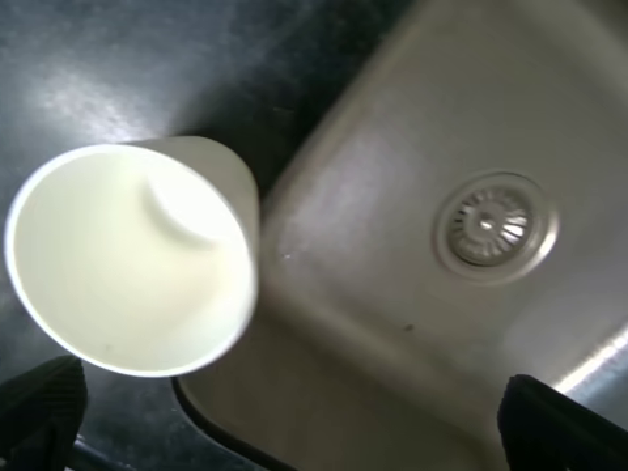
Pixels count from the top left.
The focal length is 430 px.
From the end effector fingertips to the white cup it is 0.118 m.
